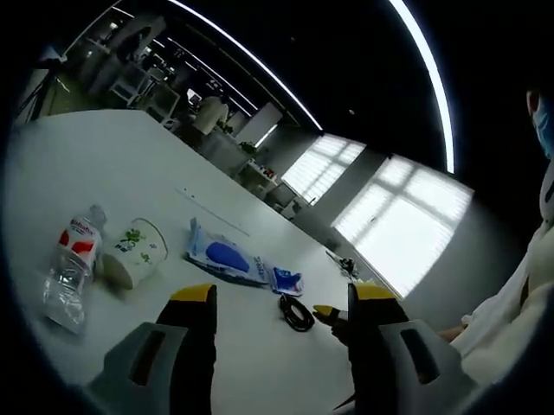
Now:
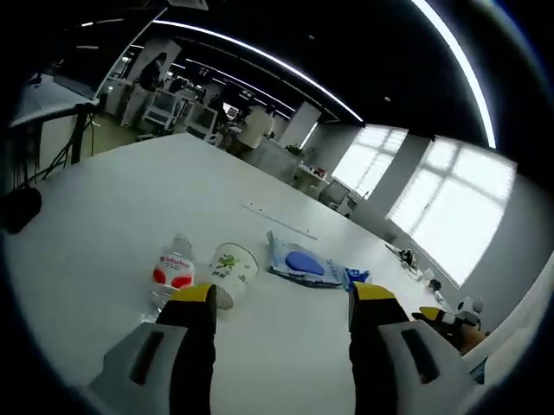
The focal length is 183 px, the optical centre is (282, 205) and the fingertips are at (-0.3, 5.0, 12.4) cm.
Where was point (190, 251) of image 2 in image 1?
[103, 223]
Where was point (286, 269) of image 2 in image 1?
[205, 259]
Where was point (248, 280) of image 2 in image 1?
[153, 261]
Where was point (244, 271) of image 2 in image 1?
[149, 250]
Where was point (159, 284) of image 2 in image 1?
[61, 245]
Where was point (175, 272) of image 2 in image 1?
[78, 237]
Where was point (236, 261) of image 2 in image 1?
[142, 238]
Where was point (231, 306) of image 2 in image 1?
[131, 286]
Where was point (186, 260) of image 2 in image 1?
[93, 228]
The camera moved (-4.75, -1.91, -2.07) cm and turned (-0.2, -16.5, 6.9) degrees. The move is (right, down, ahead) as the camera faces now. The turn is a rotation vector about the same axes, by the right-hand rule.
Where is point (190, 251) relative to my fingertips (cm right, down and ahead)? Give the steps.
Match in image 1: (103, 223)
Lens distortion: too large to triangulate
Estimated depth: about 21.8 cm
Right of the camera: about -12.4 cm
Down from the camera: about 6.1 cm
From the fingertips = (right, down, depth) - fingertips = (-12.4, 6.1, 21.8) - (-0.3, 5.0, 12.4) = (-12.1, 1.1, 9.4) cm
Between the fingers? no
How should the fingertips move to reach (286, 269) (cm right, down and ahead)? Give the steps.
Match in image 1: (205, 259)
Lens distortion: too large to triangulate
Estimated depth: about 36.7 cm
Right of the camera: about 0.9 cm
Down from the camera: about 13.3 cm
From the fingertips = (right, down, depth) - fingertips = (0.9, 13.3, 36.7) - (-0.3, 5.0, 12.4) = (1.2, 8.3, 24.3) cm
Between the fingers? no
